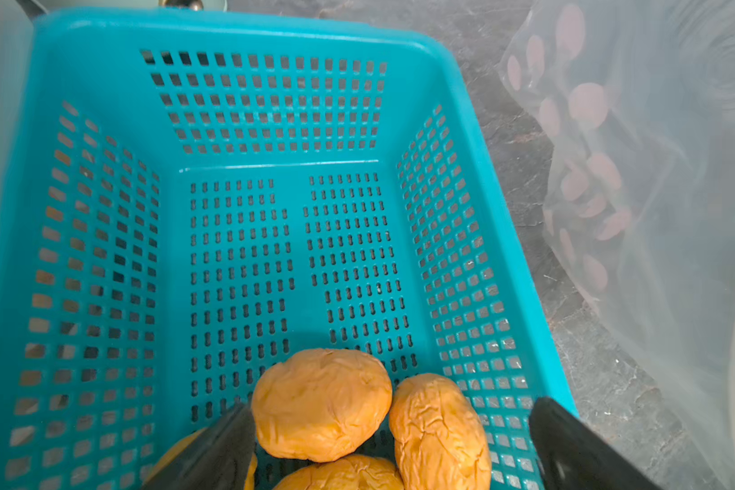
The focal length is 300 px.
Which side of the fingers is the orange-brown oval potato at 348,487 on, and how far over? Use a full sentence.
Relative to the jaws, the side-to-side position of the orange-brown oval potato at 348,487 is 2.3 centimeters to the left.

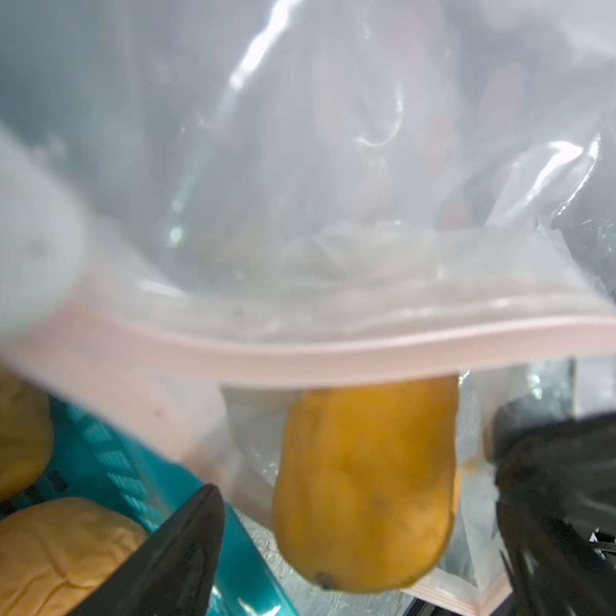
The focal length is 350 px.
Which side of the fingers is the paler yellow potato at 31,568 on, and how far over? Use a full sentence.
Relative to the jaws, the side-to-side position of the paler yellow potato at 31,568 is 11.1 centimeters to the left.

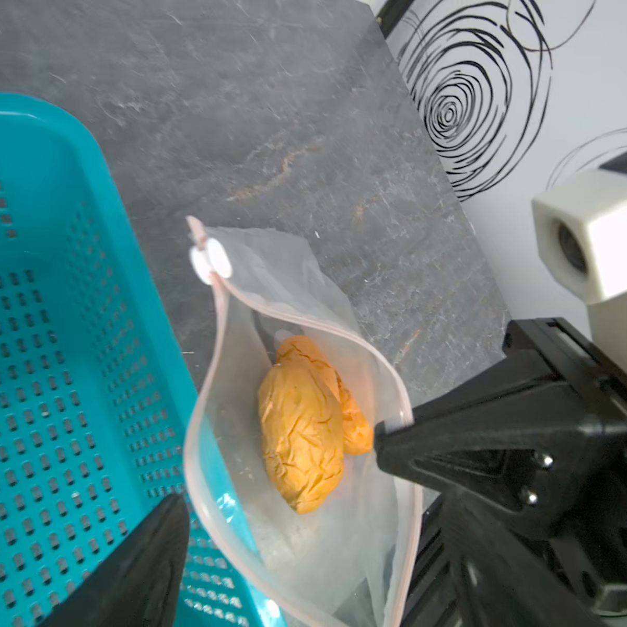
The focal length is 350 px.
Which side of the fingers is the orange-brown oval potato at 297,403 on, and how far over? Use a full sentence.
Relative to the jaws, the side-to-side position of the orange-brown oval potato at 297,403 is 1.0 centimeters to the left.

